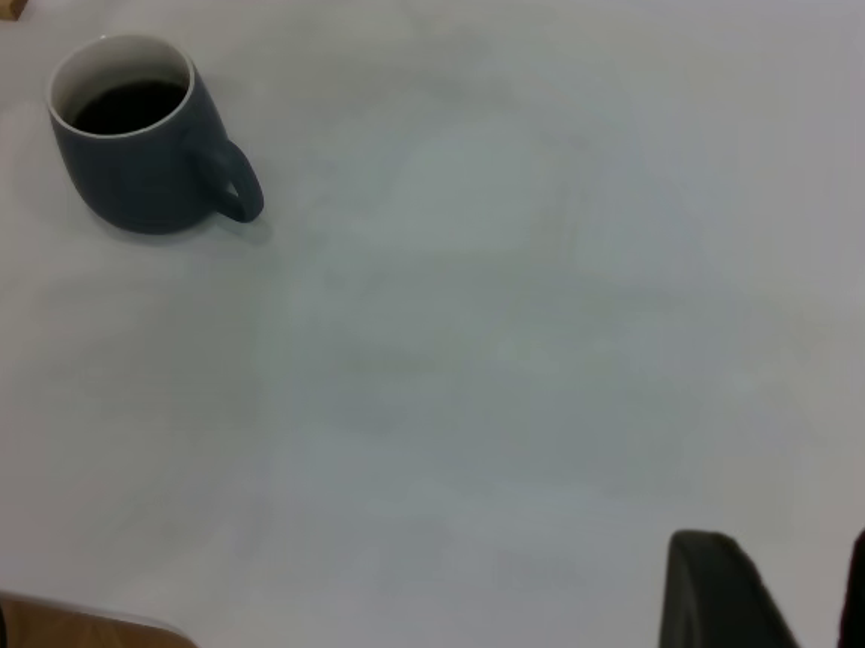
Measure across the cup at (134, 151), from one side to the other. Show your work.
Actual span ≈ 9.7 cm
Edges: (76, 185), (215, 106)
Span in the image = sqrt((215 - 76)^2 + (185 - 106)^2) = 160 px
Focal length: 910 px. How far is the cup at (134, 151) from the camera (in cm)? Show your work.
Depth = focal length * actual span / span in the image = 910 * 9.7 / 160 = 55.2 cm
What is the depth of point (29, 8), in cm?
67.6
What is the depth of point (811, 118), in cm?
63.8
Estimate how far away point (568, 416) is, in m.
0.518
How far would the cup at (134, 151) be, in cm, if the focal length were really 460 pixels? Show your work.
Depth = focal length * actual span / span in the image = 460 * 9.7 / 160 = 27.9 cm
